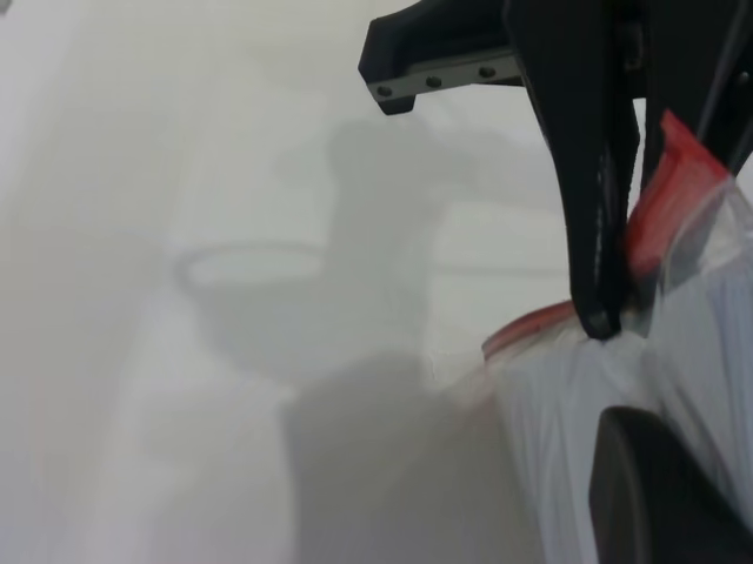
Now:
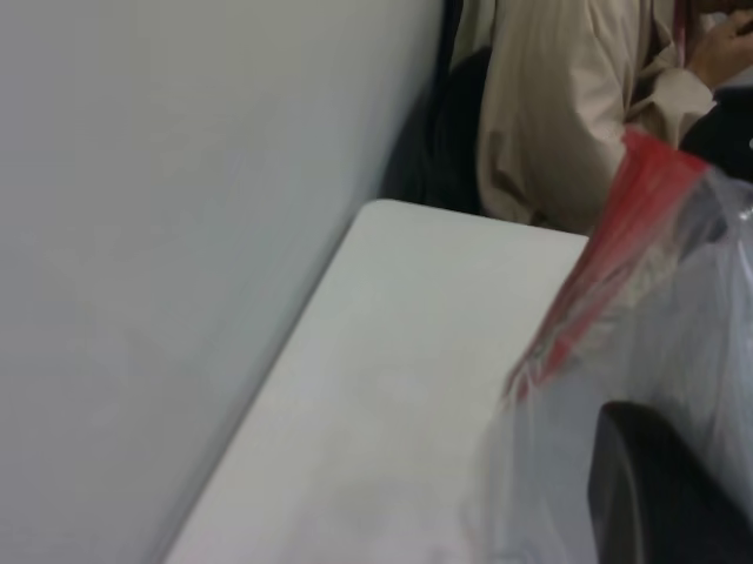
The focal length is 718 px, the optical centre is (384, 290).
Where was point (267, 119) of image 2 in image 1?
out of view
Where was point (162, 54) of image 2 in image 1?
out of view
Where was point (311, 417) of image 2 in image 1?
[60, 125]
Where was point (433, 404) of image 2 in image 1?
[226, 113]
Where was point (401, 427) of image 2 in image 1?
[185, 138]
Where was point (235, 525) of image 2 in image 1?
out of view
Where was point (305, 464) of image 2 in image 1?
[53, 182]
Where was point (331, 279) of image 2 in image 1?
out of view
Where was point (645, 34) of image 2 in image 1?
out of view
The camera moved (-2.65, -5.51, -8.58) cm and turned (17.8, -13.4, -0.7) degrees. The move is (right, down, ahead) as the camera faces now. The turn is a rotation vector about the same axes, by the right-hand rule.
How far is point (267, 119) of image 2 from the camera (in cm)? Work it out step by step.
Match in image 1: out of view, so can't triangulate
Depth ~ 48.5 cm
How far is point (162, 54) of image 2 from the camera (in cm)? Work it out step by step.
Match in image 1: out of view, so can't triangulate
Depth ~ 35.3 cm
